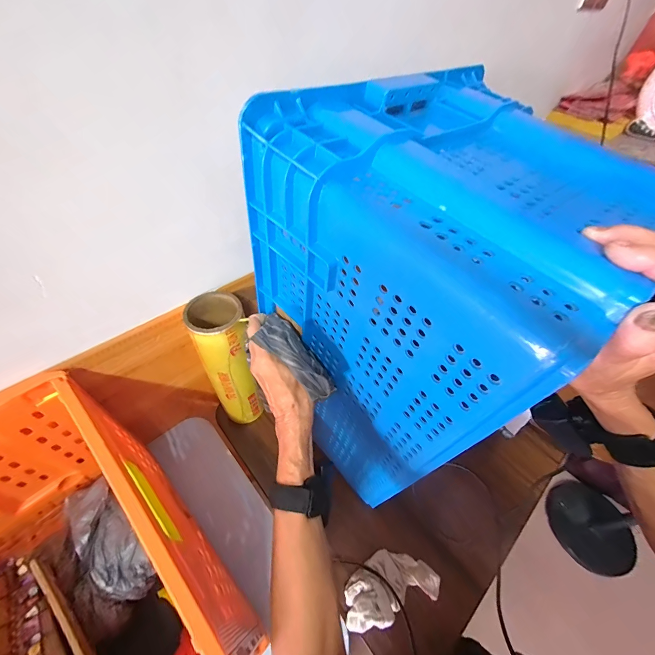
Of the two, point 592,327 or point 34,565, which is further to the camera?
point 34,565

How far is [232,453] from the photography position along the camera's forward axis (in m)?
0.610

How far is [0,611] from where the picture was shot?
35.0 cm

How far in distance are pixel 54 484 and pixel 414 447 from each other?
585 millimetres

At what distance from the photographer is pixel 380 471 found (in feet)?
1.456

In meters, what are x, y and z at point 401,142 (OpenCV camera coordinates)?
(0.064, -0.160, 0.264)

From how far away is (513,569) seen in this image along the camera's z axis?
1.113 metres

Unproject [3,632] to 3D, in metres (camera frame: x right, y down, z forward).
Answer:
(-0.358, 0.337, 0.336)

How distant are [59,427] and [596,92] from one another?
181.5cm

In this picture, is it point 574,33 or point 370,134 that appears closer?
point 370,134

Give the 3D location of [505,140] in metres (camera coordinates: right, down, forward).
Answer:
(0.197, -0.207, 0.336)

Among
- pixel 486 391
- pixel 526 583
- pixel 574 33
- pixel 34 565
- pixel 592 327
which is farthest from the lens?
pixel 526 583

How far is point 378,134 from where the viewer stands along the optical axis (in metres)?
0.268

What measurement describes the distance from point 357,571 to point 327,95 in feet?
2.177

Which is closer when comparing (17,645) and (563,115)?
(17,645)

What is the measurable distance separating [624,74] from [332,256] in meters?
1.659

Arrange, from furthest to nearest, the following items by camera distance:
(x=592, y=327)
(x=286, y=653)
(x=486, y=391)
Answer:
(x=286, y=653) → (x=486, y=391) → (x=592, y=327)

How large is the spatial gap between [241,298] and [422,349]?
0.380 metres

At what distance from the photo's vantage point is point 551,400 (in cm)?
30.3

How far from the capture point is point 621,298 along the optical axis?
0.184m

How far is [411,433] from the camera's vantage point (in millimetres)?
318

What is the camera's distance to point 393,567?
19.97 inches

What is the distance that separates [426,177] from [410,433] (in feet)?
0.807
